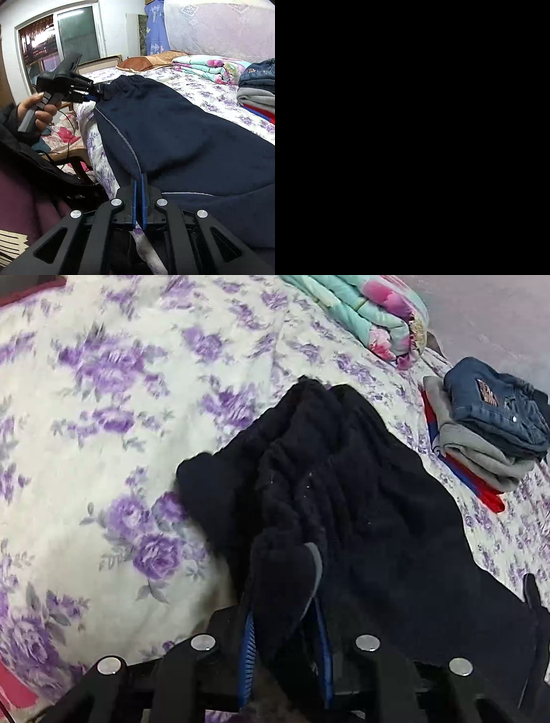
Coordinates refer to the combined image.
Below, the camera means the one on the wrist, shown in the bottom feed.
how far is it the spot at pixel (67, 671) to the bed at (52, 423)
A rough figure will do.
About 11 centimetres, straight-line.
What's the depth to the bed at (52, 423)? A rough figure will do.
The depth is 12 centimetres.
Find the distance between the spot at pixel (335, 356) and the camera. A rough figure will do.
Somewhere near 35 centimetres.
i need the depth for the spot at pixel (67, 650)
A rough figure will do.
It's 9 centimetres away.
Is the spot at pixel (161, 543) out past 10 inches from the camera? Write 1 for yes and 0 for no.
0
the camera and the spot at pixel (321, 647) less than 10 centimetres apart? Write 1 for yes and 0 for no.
1
